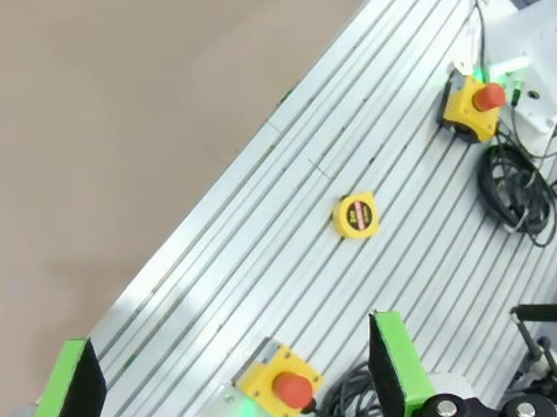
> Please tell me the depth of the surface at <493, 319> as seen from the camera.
75.3 cm.
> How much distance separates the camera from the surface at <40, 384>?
39.0 cm.
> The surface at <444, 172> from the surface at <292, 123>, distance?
25.8 cm.
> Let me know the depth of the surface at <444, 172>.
73.8 cm.
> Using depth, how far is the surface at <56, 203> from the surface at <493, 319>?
67.3 cm.
